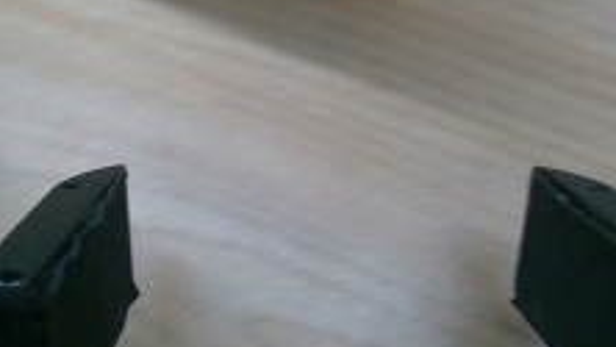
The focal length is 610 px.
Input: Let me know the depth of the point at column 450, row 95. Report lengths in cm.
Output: 13.1
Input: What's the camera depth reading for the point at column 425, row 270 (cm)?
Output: 11.7
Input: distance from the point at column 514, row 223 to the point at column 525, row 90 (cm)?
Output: 3.0
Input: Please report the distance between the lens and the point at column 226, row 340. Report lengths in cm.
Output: 11.1
